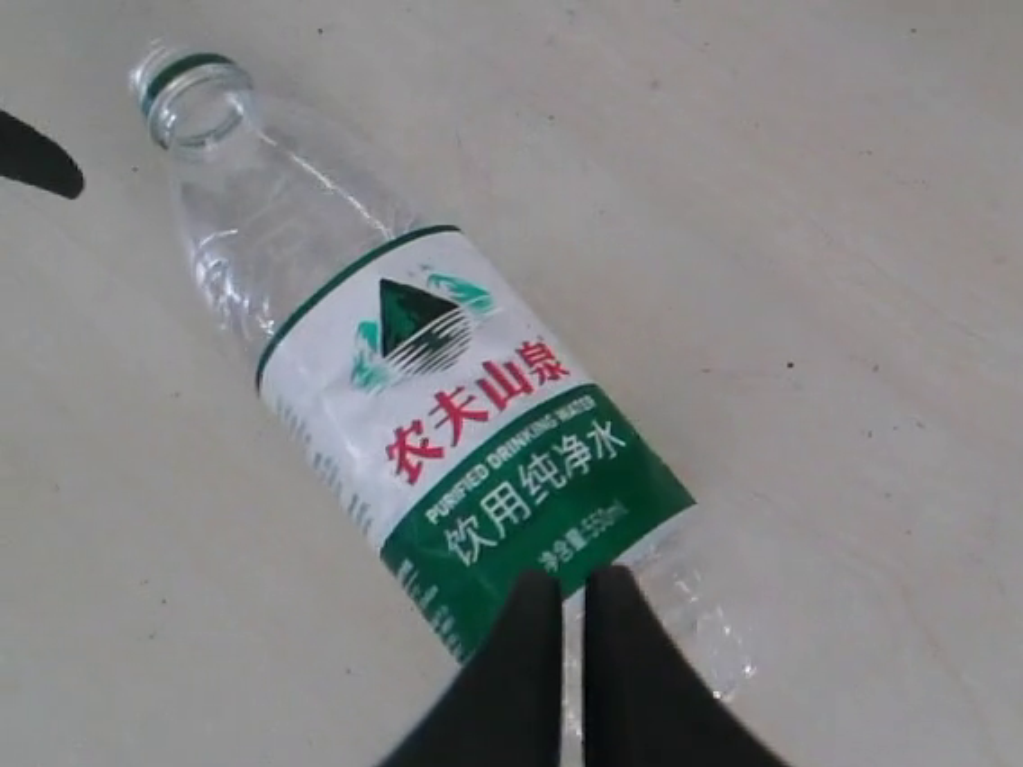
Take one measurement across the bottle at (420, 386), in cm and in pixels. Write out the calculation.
True size ≈ 6.2 cm
Endpoints: (318, 472), (522, 303)
Size in pixels = √((522 − 318)² + (472 − 303)²) = 265 px
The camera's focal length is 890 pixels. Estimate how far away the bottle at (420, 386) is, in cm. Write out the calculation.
Distance = focal length × true size / size in pixels = 890 × 6.2 / 265 = 20.8 cm
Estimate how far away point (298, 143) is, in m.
0.26
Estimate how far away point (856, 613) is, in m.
0.23
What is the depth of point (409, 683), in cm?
25.0
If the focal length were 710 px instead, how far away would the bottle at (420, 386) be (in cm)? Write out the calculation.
Distance = focal length × true size / size in pixels = 710 × 6.2 / 265 = 16.6 cm
